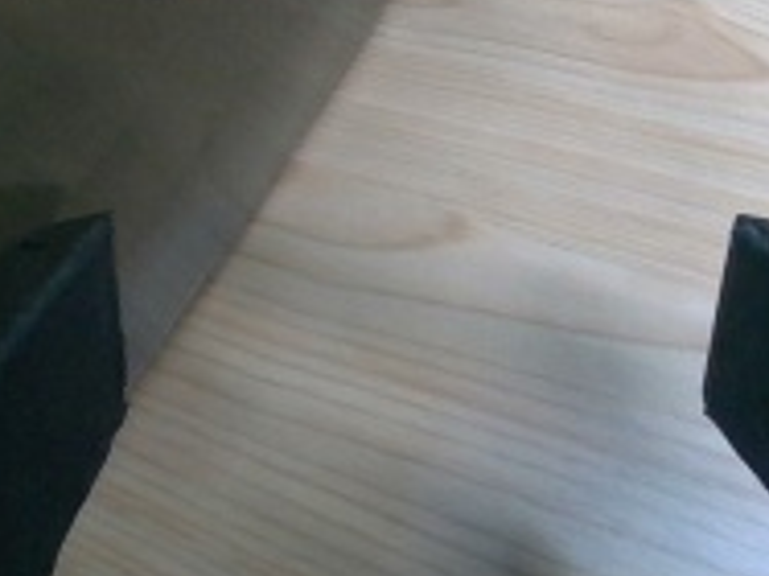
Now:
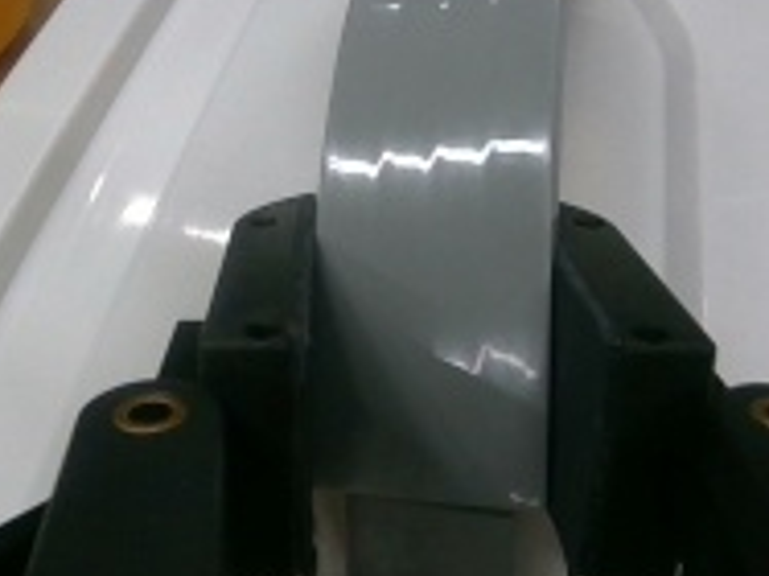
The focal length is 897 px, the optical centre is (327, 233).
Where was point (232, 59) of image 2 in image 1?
out of view
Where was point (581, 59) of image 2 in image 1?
out of view
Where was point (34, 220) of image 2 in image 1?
out of view
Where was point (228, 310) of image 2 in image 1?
on the gripper
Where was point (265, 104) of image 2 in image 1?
out of view
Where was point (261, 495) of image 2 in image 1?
on the gripper
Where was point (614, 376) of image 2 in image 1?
on the gripper
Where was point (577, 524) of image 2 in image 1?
on the gripper
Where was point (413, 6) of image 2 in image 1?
out of view
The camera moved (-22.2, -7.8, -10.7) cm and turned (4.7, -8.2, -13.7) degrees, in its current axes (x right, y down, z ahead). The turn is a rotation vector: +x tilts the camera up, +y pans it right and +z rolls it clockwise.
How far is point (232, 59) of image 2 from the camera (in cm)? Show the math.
In image 1: out of view, so can't triangulate
Estimated depth: about 19.0 cm
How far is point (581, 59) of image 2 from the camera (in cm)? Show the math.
In image 1: out of view, so can't triangulate
Estimated depth: about 18.0 cm
